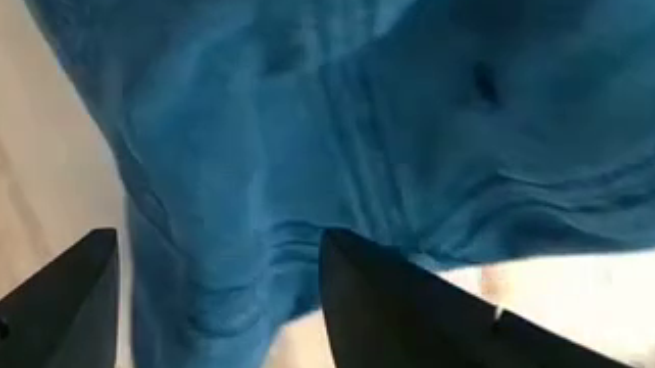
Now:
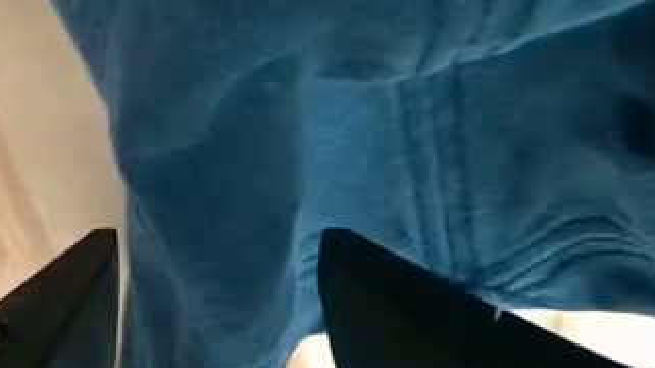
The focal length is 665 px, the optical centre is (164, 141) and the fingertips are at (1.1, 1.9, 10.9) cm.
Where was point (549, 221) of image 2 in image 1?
[459, 189]
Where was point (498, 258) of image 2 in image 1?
[426, 225]
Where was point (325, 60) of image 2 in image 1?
[267, 57]
